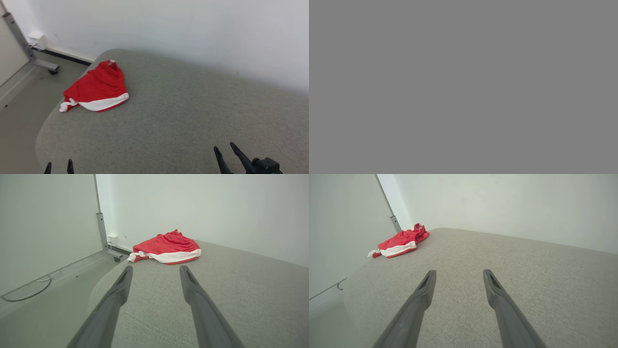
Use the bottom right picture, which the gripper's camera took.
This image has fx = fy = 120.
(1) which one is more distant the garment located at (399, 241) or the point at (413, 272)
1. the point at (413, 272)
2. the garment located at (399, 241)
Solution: 2
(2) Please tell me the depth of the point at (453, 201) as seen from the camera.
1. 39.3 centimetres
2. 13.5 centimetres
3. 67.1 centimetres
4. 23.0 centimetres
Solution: 3
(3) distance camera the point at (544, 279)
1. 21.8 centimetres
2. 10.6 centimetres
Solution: 1
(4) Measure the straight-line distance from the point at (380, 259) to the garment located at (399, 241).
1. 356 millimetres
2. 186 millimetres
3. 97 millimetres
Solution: 3
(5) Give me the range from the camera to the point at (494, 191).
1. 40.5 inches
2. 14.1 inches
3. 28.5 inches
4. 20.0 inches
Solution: 4
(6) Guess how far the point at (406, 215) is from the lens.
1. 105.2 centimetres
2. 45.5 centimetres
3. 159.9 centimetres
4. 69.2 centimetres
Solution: 1
